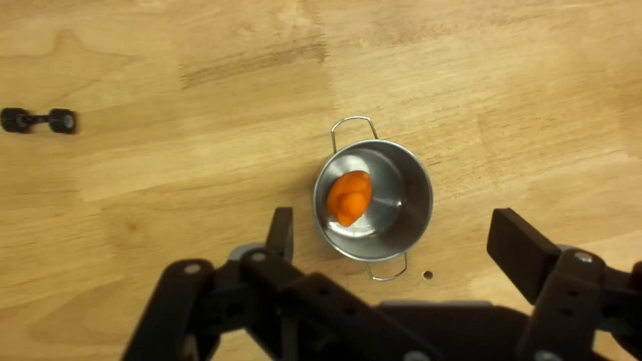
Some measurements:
What would you say the width of the orange rubber duck is (cm)? No need to be exact.
3 cm.
How far is the orange rubber duck from me, looking through this camera (cm)? No need to be exact.
30 cm.
please estimate depth for the round silvery metal pot
Measure in cm. No need to be exact.
33 cm.
What is the maximum extent of the orange rubber duck (cm)? No need to be exact.
5 cm.
